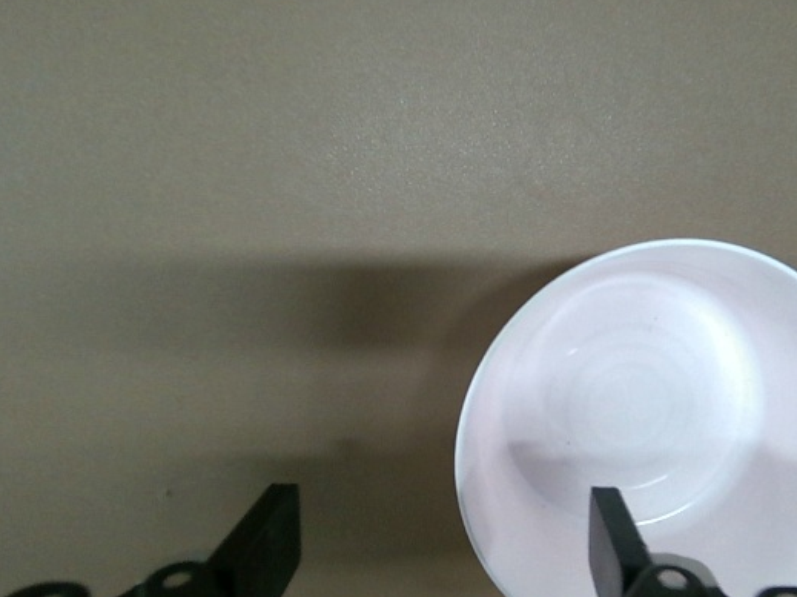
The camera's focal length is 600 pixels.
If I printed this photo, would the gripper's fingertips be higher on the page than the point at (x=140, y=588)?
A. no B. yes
B
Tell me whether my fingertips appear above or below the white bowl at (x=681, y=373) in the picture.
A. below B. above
A
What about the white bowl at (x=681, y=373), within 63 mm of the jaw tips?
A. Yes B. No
B
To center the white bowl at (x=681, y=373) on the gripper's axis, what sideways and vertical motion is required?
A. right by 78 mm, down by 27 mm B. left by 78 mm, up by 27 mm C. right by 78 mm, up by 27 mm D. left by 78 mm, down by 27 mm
C
